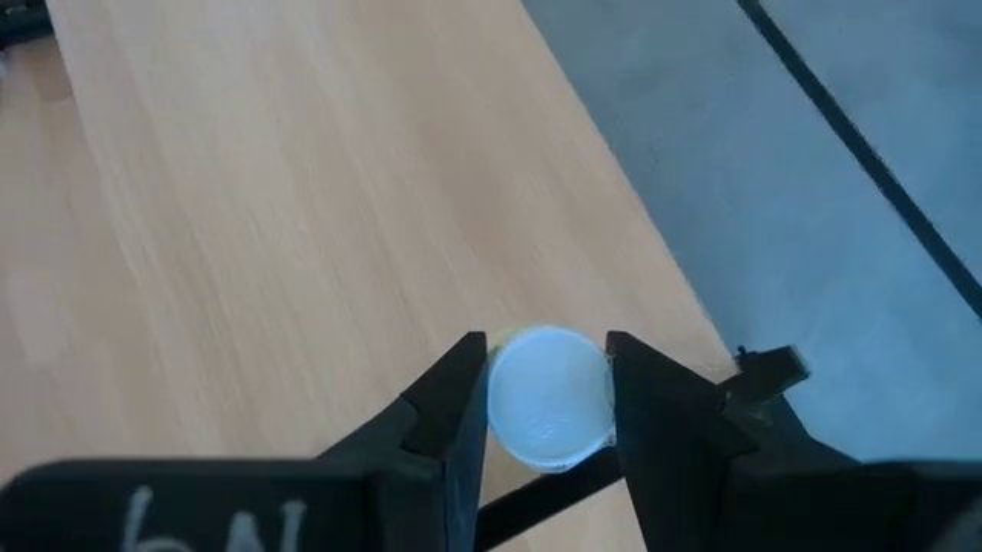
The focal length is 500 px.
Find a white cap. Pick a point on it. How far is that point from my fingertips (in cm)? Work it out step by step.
Where the fingertips would meet: pixel (539, 357), depth ≈ 10.9 cm
White cap: pixel (550, 384), depth ≈ 9.3 cm
Ahead = object depth - fingertip depth = 9.3 - 10.9 = -1.6 cm
Right of the fingertips ≈ 0.1 cm
Down from the fingertips ≈ 0.2 cm
Distance = sqrt(ahead^2 + right^2 + down^2) = sqrt((-1.6)^2 + 0.1^2 + 0.2^2) = 1.6 cm
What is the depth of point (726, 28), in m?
1.47
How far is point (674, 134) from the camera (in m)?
1.34
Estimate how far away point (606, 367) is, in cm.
9.3
